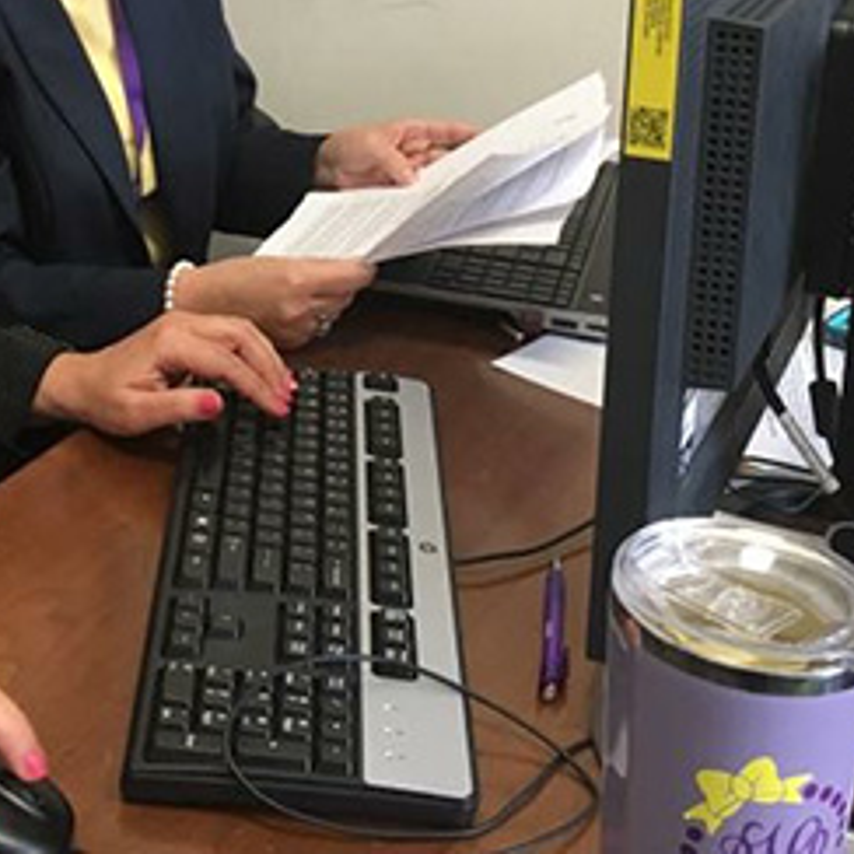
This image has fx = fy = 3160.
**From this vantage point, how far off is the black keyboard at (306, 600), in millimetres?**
1550 mm

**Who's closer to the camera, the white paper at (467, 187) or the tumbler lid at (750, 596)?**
the tumbler lid

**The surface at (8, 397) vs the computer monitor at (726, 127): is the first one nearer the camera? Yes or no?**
no

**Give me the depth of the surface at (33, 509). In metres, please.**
1.683 m

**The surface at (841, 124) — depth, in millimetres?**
1496 mm

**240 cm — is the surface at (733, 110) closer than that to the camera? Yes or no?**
yes

